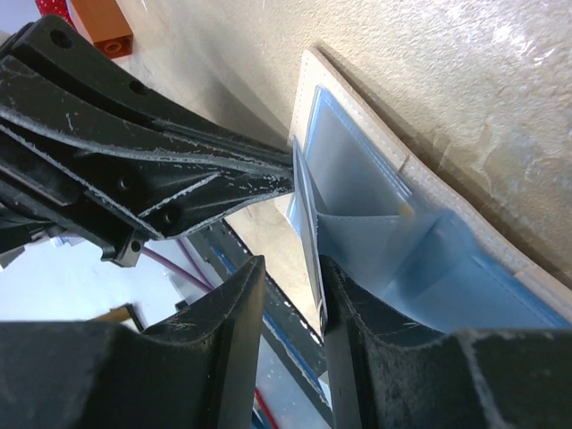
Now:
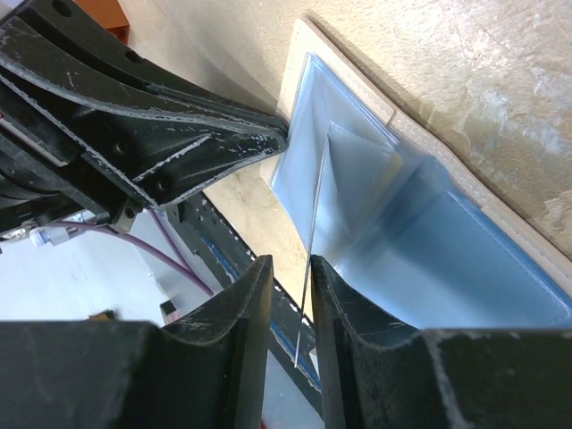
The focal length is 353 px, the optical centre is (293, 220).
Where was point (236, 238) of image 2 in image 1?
[245, 250]
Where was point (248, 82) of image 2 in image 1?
[250, 99]
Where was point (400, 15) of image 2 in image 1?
[411, 40]
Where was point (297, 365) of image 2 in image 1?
[309, 381]
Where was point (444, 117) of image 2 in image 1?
[461, 154]
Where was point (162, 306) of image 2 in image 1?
[177, 305]
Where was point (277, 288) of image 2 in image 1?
[287, 303]
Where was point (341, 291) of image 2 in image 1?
on the gripper
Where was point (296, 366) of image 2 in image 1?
[308, 382]
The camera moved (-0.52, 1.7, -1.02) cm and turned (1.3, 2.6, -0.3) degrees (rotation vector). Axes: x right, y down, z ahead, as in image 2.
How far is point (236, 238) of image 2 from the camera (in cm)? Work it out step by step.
Match in image 1: (245, 250)
Lens distortion: small
Corrected for the turn = (245, 250) rotated by (-1.3, -2.6, 0.3) degrees = (228, 258)
Parallax in y = 258 - 238 = 20 px
Pixels from centre = 258 - 220 = 38 px
Depth = (focal length * move down - pixels from centre * move ahead) / parallax = (353 * 1.7 - 38 * (-1.02)) / 20 = (600.1 - (-38.76)) / 20 = 638.86 / 20 = 31.9 cm
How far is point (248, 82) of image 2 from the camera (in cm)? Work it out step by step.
Match in image 1: (250, 99)
Lens distortion: small
Corrected for the turn = (250, 99) rotated by (-1.3, -2.6, 0.3) degrees = (235, 107)
Parallax in y = 107 - 82 = 25 px
Pixels from centre = 107 - 220 = -113 px
Depth = (focal length * move down - pixels from centre * move ahead) / parallax = (353 * 1.7 - (-113) * (-1.02)) / 25 = (600.1 - 115.26) / 25 = 484.84 / 25 = 19.4 cm
